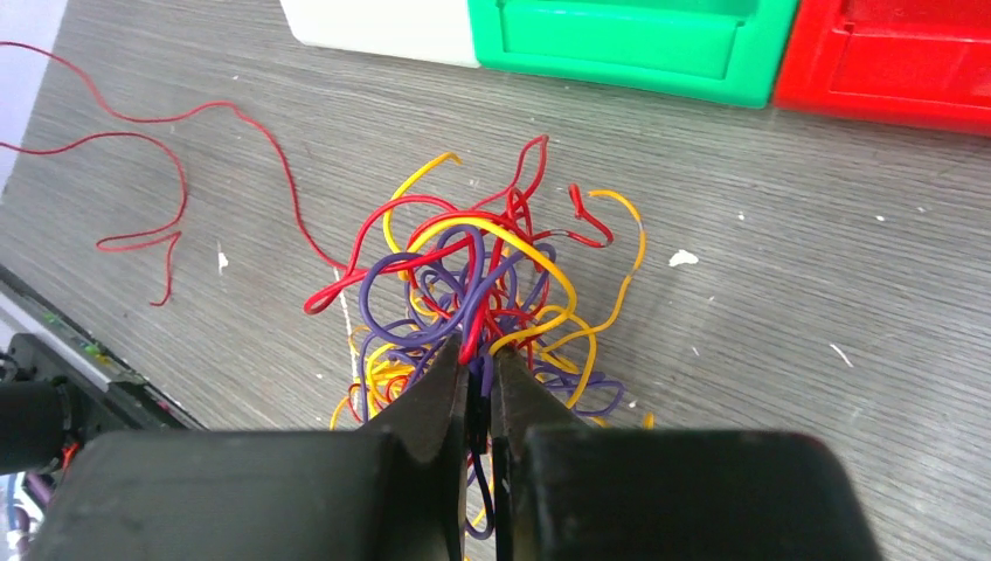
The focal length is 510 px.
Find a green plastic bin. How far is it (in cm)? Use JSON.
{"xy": [683, 47], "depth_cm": 17.6}
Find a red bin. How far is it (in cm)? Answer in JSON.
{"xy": [886, 57], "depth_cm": 14.8}
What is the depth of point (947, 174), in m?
0.17
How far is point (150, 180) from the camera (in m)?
0.37
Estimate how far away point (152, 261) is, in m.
0.36
